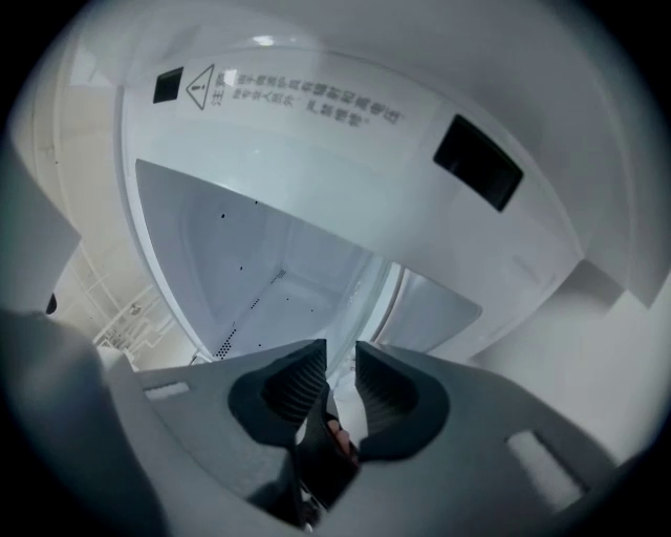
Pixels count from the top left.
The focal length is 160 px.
Q1. Estimate how far from the lens the surface at (294,285) is.
A1. about 378 millimeters

Q2. Estimate how far from the lens the surface at (290,294) is.
A2. about 362 millimeters

Q3. Estimate how far from the lens the surface at (265,300) is.
A3. about 316 millimeters

Q4. Estimate how far from the lens the surface at (340,273) is.
A4. about 384 millimeters

Q5. Estimate how far from the lens the surface at (269,284) is.
A5. about 345 millimeters

Q6. Estimate how far from the lens the surface at (287,287) is.
A6. about 367 millimeters

Q7. Guess how far the surface at (244,317) is from the lens.
A7. about 264 millimeters

Q8. So how far is the surface at (244,317) from the surface at (269,284)?
A8. about 98 millimeters

